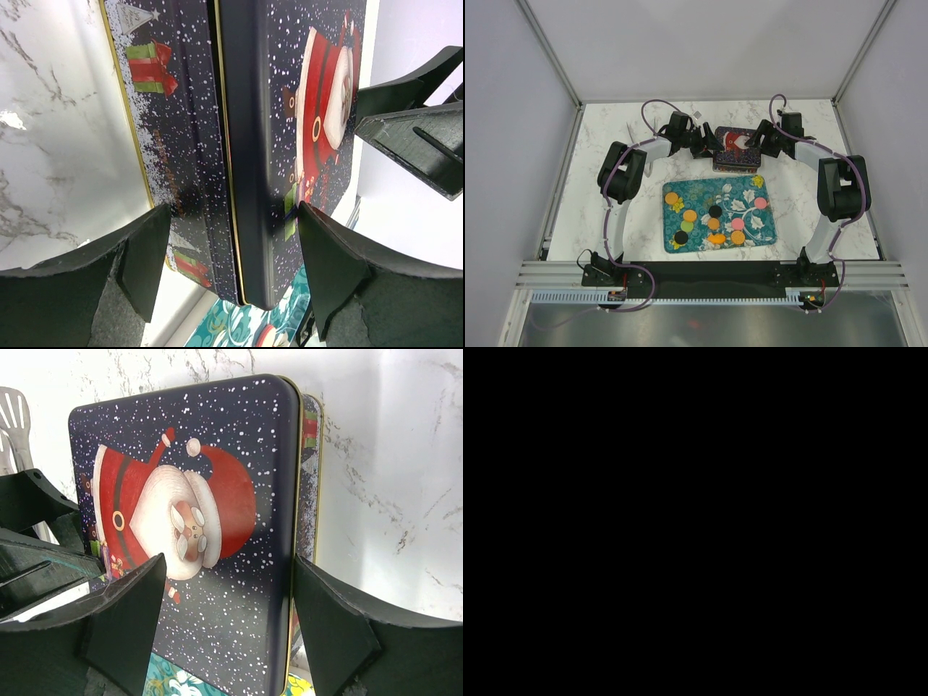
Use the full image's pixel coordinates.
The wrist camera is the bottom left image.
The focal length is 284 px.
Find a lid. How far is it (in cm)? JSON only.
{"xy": [203, 493], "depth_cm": 14.1}
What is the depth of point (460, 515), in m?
0.136
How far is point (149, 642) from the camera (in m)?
0.120
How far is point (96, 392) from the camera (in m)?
0.293
